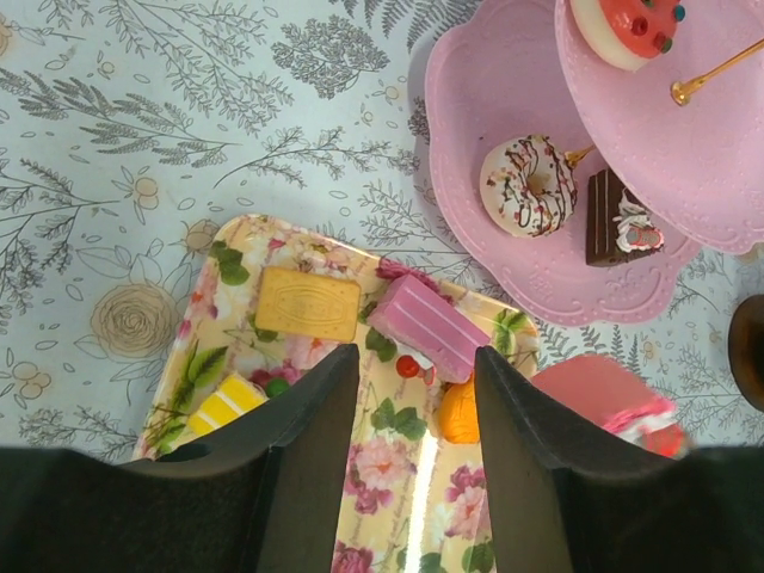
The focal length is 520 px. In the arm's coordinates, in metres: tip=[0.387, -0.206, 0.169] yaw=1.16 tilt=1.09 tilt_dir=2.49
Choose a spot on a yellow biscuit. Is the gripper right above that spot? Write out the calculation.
Yellow biscuit: pixel (308, 303)
Where the gripper would land: (301, 366)
Offset right in the picture: about 0.000 m
Offset up in the picture: about 0.035 m
Picture right, in the arm's axes = (cos(yaw), sin(yaw)) = (cos(1.16), sin(1.16)) = (0.399, 0.917)
Picture up, in the arm's axes = (-sin(yaw), cos(yaw)) = (-0.917, 0.399)
Move = offset right * picture right + offset up * picture up = 0.000 * (0.399, 0.917) + 0.035 * (-0.917, 0.399) = (-0.032, 0.014) m
Target = tip + move = (0.387, -0.206) + (-0.032, 0.014) = (0.355, -0.192) m
Distance to move = sqrt((-0.032)^2 + 0.014^2) = 0.035 m
Lined up (within 0.02 m)? 0.035 >= 0.02, so no
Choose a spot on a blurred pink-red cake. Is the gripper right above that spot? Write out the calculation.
Blurred pink-red cake: pixel (615, 400)
Where the gripper would land: (301, 366)
Offset right in the picture: about 0.074 m
Offset up in the picture: about -0.014 m
Picture right, in the arm's axes = (cos(yaw), sin(yaw)) = (cos(1.16), sin(1.16)) = (0.399, 0.917)
Picture up, in the arm's axes = (-sin(yaw), cos(yaw)) = (-0.917, 0.399)
Move = offset right * picture right + offset up * picture up = 0.074 * (0.399, 0.917) + (-0.014) * (-0.917, 0.399) = (0.042, 0.062) m
Target = tip + move = (0.387, -0.206) + (0.042, 0.062) = (0.429, -0.144) m
Distance to move = sqrt(0.042^2 + 0.062^2) = 0.075 m
Lined up (within 0.02 m)? 0.075 >= 0.02, so no
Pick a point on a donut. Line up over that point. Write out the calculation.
Donut: pixel (528, 183)
Where the gripper would land: (301, 366)
Offset right in the picture: about 0.139 m
Offset up in the picture: about 0.123 m
Picture right, in the arm's axes = (cos(yaw), sin(yaw)) = (cos(1.16), sin(1.16)) = (0.399, 0.917)
Picture up, in the arm's axes = (-sin(yaw), cos(yaw)) = (-0.917, 0.399)
Move = offset right * picture right + offset up * picture up = 0.139 * (0.399, 0.917) + 0.123 * (-0.917, 0.399) = (-0.057, 0.177) m
Target = tip + move = (0.387, -0.206) + (-0.057, 0.177) = (0.330, -0.029) m
Distance to move = sqrt((-0.057)^2 + 0.177^2) = 0.186 m
Lined up before moving (within 0.02 m)? 0.186 >= 0.02, so no
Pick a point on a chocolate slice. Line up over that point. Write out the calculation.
Chocolate slice: pixel (611, 217)
Where the gripper would land: (301, 366)
Offset right in the picture: about 0.208 m
Offset up in the picture: about 0.107 m
Picture right, in the arm's axes = (cos(yaw), sin(yaw)) = (cos(1.16), sin(1.16)) = (0.399, 0.917)
Picture up, in the arm's axes = (-sin(yaw), cos(yaw)) = (-0.917, 0.399)
Move = offset right * picture right + offset up * picture up = 0.208 * (0.399, 0.917) + 0.107 * (-0.917, 0.399) = (-0.015, 0.233) m
Target = tip + move = (0.387, -0.206) + (-0.015, 0.233) = (0.372, 0.027) m
Distance to move = sqrt((-0.015)^2 + 0.233^2) = 0.233 m
Lined up before moving (within 0.02 m)? 0.233 >= 0.02, so no
